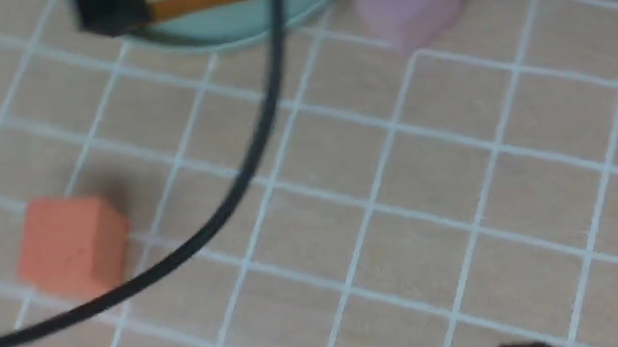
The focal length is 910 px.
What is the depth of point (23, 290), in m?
0.43
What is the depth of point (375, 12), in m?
0.42
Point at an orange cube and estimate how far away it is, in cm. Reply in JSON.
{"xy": [73, 245], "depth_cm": 39.9}
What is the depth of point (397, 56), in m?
0.44
